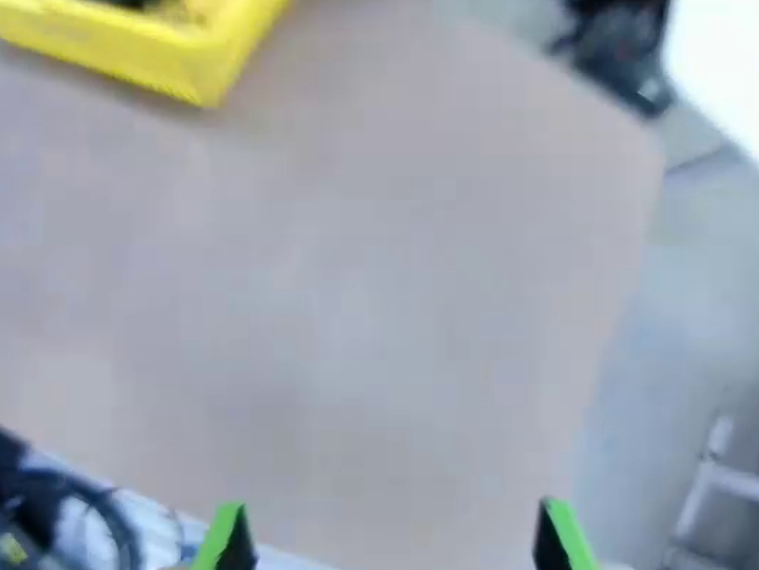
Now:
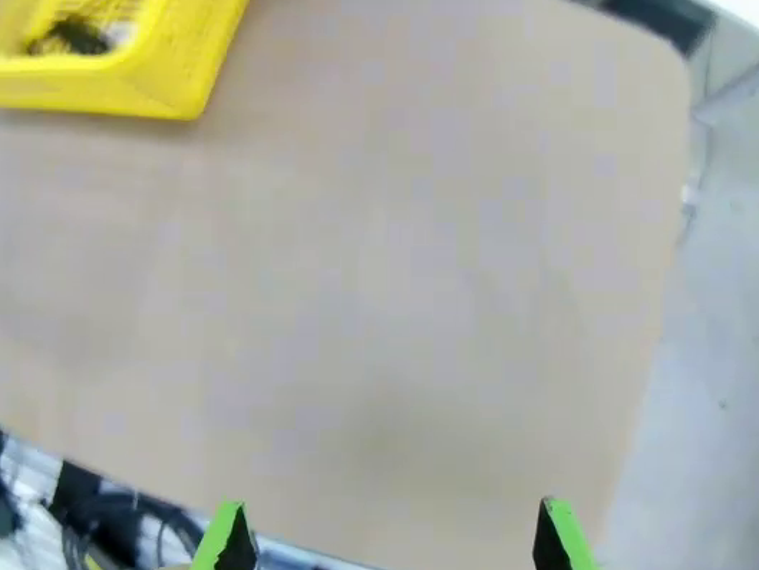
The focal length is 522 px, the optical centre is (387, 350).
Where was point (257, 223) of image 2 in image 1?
[253, 223]
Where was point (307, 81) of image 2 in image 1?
[324, 94]
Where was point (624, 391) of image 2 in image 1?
[559, 428]
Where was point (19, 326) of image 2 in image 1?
out of view
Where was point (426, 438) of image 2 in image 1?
[384, 452]
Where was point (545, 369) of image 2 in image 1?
[496, 401]
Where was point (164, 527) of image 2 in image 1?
[89, 510]
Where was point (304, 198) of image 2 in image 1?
[303, 209]
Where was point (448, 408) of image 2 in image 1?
[407, 426]
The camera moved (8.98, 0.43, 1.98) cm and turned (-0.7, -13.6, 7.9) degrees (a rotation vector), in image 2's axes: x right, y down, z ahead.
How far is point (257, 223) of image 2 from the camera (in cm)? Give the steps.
Same point in image 1: (253, 223)
Lens distortion: small
Without the rotation = (253, 223) rotated by (0.7, 13.6, -7.9) degrees = (363, 231)
Shift in x = 363 - 257 = 106 px
Pixels from centre = 363 - 387 = -24 px
Depth = (focal length * move right - pixels from centre * move ahead) / shift = (522 * 8.98 - (-24) * 1.98) / 106 = (4687.56 - (-47.52)) / 106 = 4735.08 / 106 = 44.7 cm
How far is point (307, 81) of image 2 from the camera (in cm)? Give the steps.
Same point in image 1: (324, 94)
Lens distortion: too large to triangulate
Estimated depth ≈ 44.1 cm
